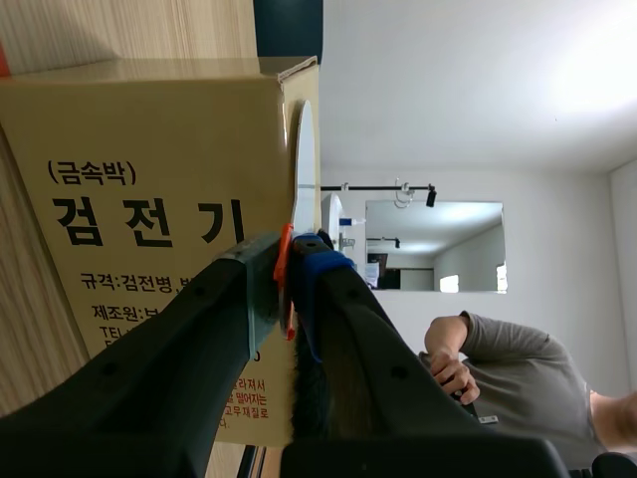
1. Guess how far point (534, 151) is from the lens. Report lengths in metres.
roughly 2.222 m
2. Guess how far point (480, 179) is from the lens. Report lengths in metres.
roughly 2.531 m
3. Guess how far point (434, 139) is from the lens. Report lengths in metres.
roughly 2.151 m
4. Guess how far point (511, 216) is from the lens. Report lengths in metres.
roughly 2.477 m
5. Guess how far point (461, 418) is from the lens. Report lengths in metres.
roughly 0.058 m
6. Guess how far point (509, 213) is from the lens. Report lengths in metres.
roughly 2.481 m
